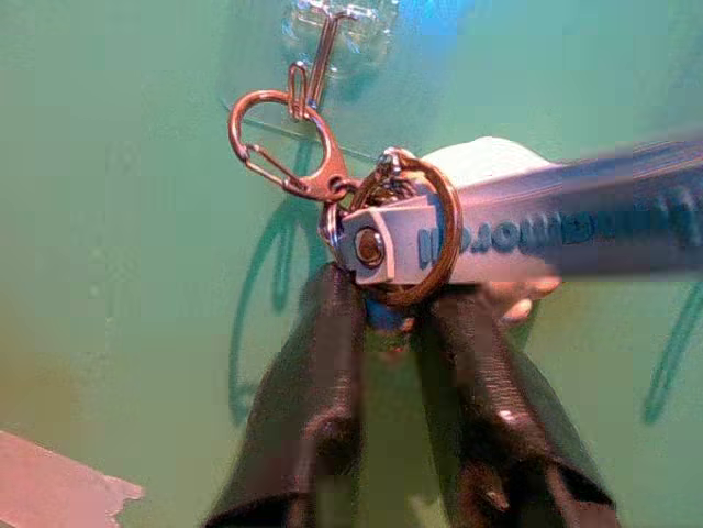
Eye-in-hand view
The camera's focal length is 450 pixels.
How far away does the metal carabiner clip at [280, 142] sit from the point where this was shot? 11.2 cm
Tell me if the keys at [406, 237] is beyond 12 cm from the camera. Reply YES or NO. NO
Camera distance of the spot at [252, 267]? 12.1 cm
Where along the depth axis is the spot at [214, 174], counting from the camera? 11.8 cm
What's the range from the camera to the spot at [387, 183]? 9.4 cm
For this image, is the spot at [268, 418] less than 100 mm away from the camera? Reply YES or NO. YES
